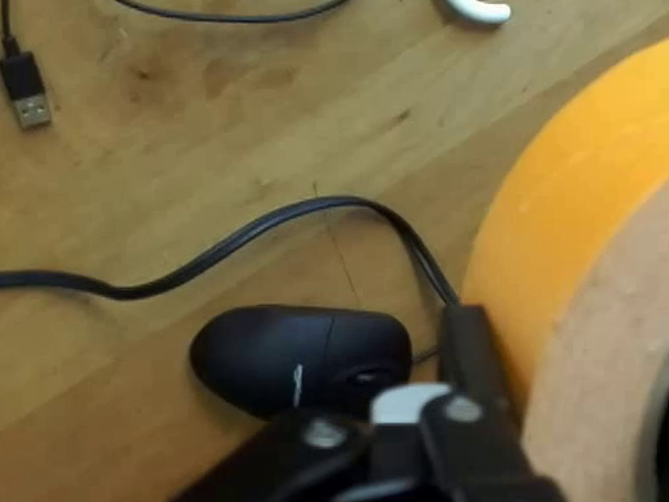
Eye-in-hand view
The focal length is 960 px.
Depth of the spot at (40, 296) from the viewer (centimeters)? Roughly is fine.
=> 46
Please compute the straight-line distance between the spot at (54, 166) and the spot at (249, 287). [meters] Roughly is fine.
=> 0.10
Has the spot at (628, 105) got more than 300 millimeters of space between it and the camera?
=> No
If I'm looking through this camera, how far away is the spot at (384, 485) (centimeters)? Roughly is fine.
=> 12
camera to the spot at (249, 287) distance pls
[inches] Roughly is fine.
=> 18
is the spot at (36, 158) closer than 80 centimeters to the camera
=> Yes
